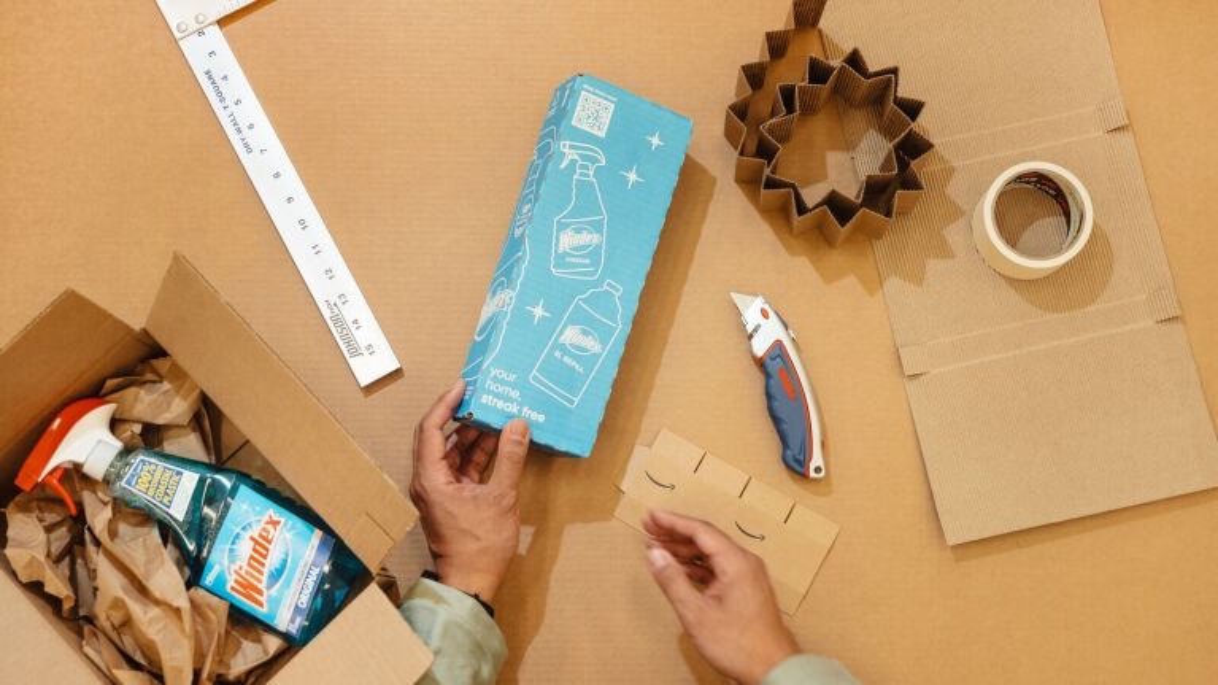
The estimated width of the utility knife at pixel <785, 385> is 4 cm.
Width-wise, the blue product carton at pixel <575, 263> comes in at 12 cm.
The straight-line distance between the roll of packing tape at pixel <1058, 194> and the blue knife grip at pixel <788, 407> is 31 cm.
